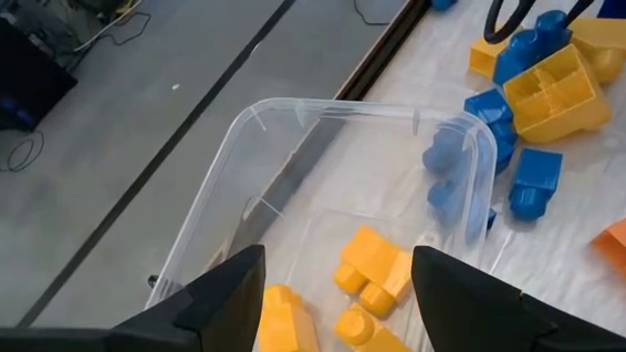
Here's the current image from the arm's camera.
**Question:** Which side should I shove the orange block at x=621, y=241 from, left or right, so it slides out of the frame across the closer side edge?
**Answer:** left

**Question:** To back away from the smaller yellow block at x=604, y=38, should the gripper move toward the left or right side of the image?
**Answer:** left

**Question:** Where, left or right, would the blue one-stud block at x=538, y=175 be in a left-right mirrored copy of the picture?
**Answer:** left

